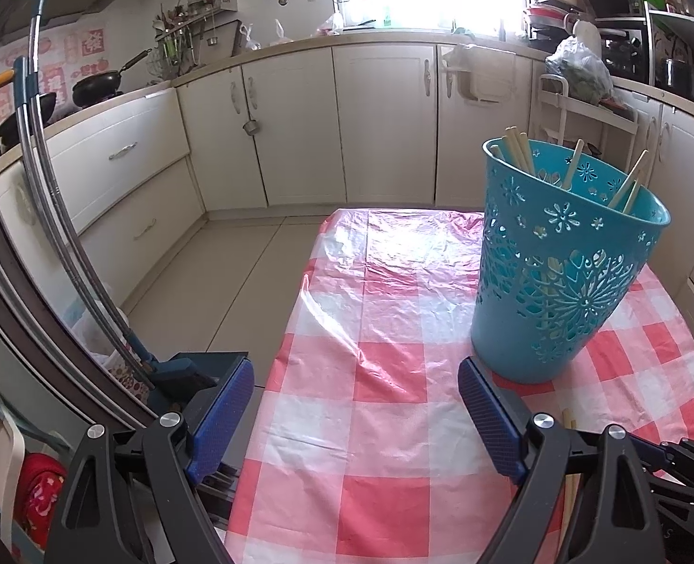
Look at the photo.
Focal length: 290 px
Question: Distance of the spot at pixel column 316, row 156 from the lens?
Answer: 108.7cm.

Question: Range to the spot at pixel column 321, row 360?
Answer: 22.7cm.

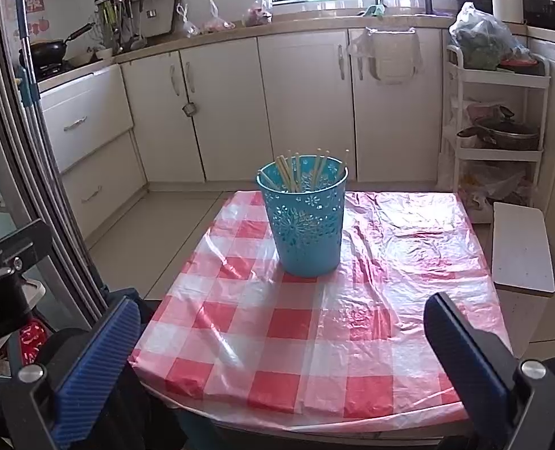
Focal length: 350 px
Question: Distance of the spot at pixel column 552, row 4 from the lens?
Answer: 86.1cm.

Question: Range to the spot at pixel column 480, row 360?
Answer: 7.5cm.

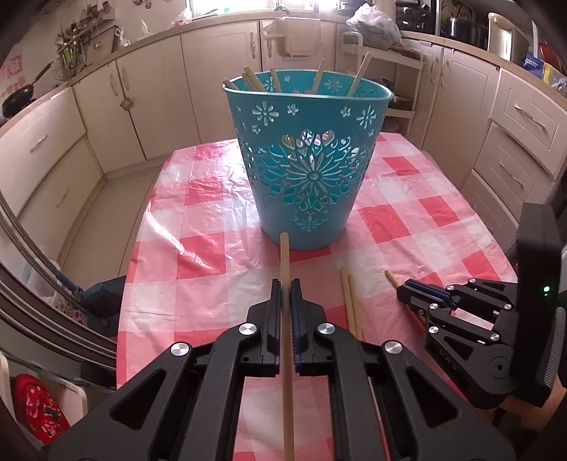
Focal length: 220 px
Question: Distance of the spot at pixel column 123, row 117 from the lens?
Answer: 83.0cm.

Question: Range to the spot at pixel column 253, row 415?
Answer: 12.1cm.

